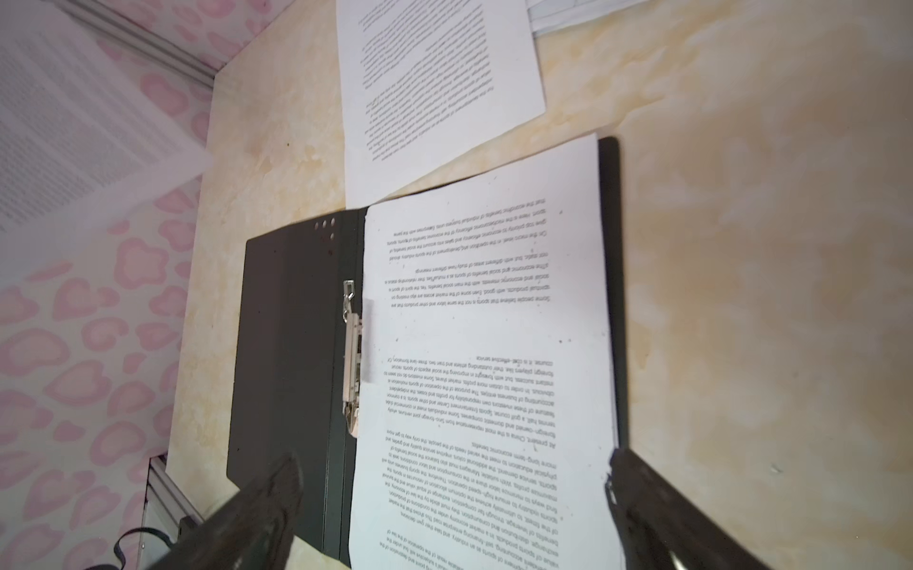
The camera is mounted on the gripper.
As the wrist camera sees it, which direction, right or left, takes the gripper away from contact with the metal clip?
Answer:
Right
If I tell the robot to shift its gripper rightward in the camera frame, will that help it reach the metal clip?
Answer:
No
